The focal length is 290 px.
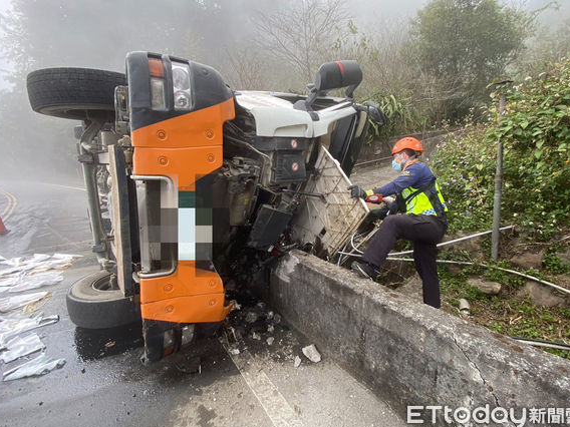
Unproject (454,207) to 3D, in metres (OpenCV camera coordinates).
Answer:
(2.07, -0.07, 3.56)

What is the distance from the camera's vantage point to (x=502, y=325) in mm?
2354

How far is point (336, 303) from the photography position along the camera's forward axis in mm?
2037

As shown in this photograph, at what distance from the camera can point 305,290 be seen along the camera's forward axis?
233 cm

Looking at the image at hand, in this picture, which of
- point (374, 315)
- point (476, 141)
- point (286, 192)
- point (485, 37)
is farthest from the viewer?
point (485, 37)

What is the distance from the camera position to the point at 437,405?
1515 mm

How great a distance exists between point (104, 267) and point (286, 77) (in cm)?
1057

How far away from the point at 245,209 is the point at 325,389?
1410 millimetres

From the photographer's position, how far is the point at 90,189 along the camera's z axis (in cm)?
259

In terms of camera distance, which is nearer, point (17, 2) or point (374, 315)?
point (374, 315)

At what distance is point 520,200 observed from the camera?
3079mm

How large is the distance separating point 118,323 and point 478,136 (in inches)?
228

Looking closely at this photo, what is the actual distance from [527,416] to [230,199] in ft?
6.59

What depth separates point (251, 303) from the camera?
9.46ft

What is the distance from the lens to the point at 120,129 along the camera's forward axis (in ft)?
7.00

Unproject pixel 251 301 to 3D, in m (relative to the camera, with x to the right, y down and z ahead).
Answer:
(-0.33, 0.86, 2.91)

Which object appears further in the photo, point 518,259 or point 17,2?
point 17,2

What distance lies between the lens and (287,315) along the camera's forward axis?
8.50ft

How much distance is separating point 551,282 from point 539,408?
177cm

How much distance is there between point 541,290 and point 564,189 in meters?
1.14

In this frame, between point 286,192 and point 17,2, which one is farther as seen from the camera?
point 17,2

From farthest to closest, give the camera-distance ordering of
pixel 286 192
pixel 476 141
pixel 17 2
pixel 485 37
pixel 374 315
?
pixel 17 2 → pixel 485 37 → pixel 476 141 → pixel 286 192 → pixel 374 315

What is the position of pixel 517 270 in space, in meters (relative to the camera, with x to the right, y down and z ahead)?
(2.15, 0.52, 2.69)
